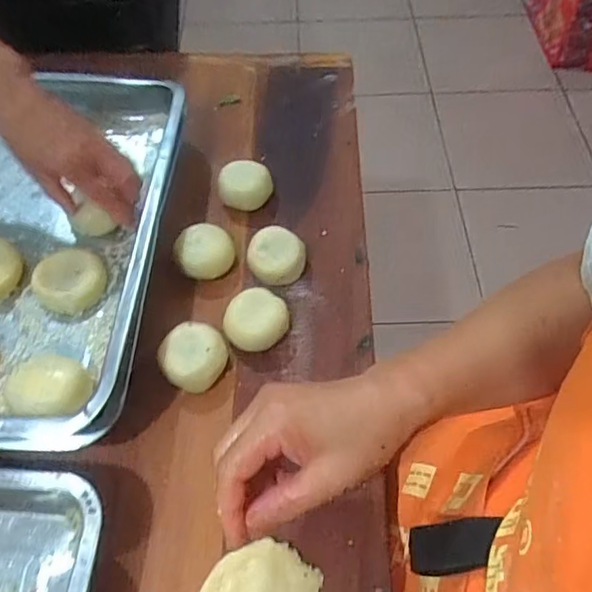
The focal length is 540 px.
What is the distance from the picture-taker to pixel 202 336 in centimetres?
45.0

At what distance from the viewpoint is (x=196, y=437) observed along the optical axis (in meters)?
0.433

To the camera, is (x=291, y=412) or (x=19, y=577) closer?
(x=291, y=412)

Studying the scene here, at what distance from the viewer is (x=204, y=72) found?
676 mm

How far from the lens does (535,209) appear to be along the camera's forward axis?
5.040ft

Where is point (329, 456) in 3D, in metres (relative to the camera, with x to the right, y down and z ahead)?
(0.019, 0.092, 0.305)

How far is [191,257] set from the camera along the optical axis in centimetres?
50.8

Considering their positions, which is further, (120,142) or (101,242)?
(120,142)

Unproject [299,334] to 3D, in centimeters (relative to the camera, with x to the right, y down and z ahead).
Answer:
(0.3, 3.4, 47.9)

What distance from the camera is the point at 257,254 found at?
49.9cm

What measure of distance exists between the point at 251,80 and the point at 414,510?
0.520m

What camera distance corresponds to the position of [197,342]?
446mm

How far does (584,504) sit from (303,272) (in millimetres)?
335

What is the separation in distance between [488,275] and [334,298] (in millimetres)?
1445

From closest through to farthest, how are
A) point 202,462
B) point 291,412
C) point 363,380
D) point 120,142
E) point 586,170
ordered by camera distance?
point 291,412
point 363,380
point 202,462
point 120,142
point 586,170

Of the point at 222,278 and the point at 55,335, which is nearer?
the point at 55,335

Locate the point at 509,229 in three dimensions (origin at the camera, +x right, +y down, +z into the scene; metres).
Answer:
(0.639, -0.198, 1.609)

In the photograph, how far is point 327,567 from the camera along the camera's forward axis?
0.379 meters

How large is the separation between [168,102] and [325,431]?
419 mm

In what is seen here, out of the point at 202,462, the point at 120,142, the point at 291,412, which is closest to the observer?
the point at 291,412

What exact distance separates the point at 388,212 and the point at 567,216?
528 mm

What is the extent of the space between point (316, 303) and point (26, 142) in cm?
28.4

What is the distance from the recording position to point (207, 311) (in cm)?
49.1
